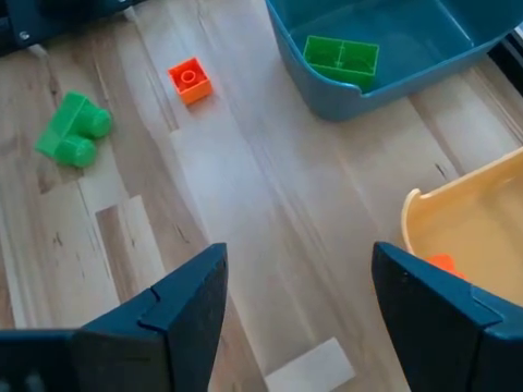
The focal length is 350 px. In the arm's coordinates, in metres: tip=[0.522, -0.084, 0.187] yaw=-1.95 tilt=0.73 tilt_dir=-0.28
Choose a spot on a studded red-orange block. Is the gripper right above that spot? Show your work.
Studded red-orange block: pixel (190, 80)
Where the gripper would land: (305, 304)
Offset right in the image ≈ -0.103 m
Offset up in the image ≈ 0.204 m
Image right, in the arm's axes = (cos(yaw), sin(yaw)) = (cos(-1.95), sin(-1.95)) = (-0.370, -0.929)
Image up, in the arm's axes = (-sin(yaw), cos(yaw)) = (0.929, -0.370)
Move = offset right · image right + offset up · image up = -0.103 · (-0.370, -0.929) + 0.204 · (0.929, -0.370) = (0.228, 0.020) m
Target = tip + move = (0.522, -0.084) + (0.228, 0.020) = (0.750, -0.064) m
Distance to move = √(0.228² + 0.020²) = 0.229 m
Lined up (within 0.02 m)? 0.229 ≥ 0.02, so no
